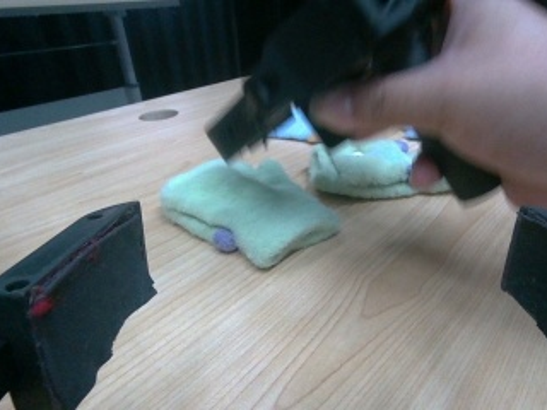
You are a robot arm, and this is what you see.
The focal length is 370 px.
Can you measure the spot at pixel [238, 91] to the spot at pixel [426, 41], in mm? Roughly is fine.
465 millimetres

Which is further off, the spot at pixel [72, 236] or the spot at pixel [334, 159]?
the spot at pixel [334, 159]

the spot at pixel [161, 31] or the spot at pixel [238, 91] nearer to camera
the spot at pixel [238, 91]

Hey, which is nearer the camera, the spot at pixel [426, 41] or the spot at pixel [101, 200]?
the spot at pixel [426, 41]

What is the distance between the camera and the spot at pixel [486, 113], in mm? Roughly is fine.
121 millimetres

